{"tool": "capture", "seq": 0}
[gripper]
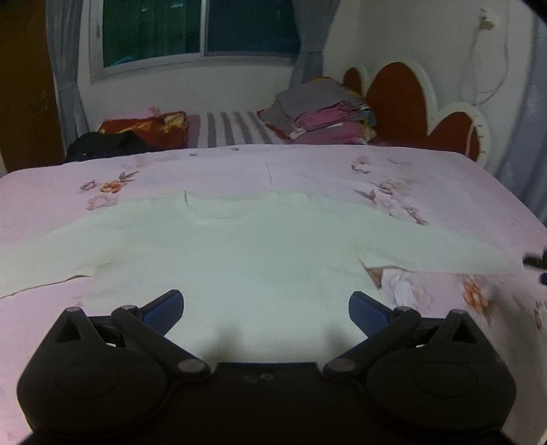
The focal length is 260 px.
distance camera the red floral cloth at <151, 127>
Somewhere near 118.5 centimeters.
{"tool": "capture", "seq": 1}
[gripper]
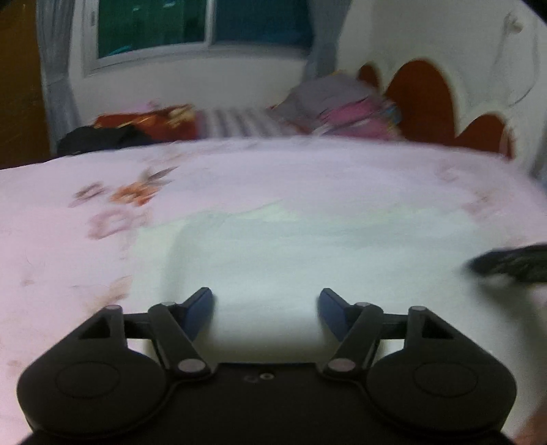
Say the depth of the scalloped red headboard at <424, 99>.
It's about 106.2 centimeters away.
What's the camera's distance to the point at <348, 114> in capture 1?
Depth: 115.7 centimeters.
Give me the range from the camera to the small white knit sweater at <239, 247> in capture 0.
Its depth is about 34.2 centimeters.
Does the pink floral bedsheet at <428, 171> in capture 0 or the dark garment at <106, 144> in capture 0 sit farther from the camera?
Probably the dark garment.
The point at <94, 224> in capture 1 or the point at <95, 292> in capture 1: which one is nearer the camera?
That would be the point at <95, 292> in capture 1.
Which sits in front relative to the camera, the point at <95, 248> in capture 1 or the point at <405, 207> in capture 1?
Should be the point at <95, 248> in capture 1.
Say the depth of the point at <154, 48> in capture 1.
The camera is 119.2 centimeters from the point at <154, 48> in capture 1.
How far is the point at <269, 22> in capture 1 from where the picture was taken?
Looks like 129.1 centimeters.
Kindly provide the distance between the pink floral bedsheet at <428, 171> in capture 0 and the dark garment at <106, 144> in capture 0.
Approximately 125.5 centimeters.
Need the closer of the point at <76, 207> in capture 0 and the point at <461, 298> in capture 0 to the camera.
The point at <461, 298> in capture 0 is closer to the camera.
